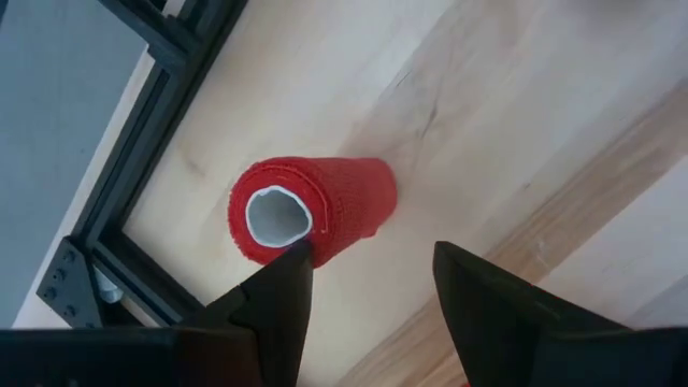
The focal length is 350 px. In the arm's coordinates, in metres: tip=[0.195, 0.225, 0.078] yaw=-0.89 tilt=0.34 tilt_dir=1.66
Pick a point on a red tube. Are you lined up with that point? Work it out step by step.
Red tube: at (321, 210)
Going straight down, the gripper lands at: (413, 202)
Error right in the picture ≈ -0.020 m
Error up in the picture ≈ 0.014 m (as if seen from straight overhead; perspective puts the point's pixel below the landing spot)
Picture right, in the arm's axes = (cos(yaw), sin(yaw)) = (cos(-0.89), sin(-0.89)) = (0.629, -0.777)
Picture up, in the arm's axes = (-sin(yaw), cos(yaw)) = (0.777, 0.629)
Move = error right * picture right + error up * picture up = -0.020 * (0.629, -0.777) + 0.014 * (0.777, 0.629) = (-0.002, 0.024) m
Goal = tip + move = (0.195, 0.225) + (-0.002, 0.024) = (0.193, 0.249) m
Distance to move = sqrt((-0.002)^2 + 0.024^2) = 0.024 m
Lined up (within 0.02 m)? 0.024 >= 0.02, so no
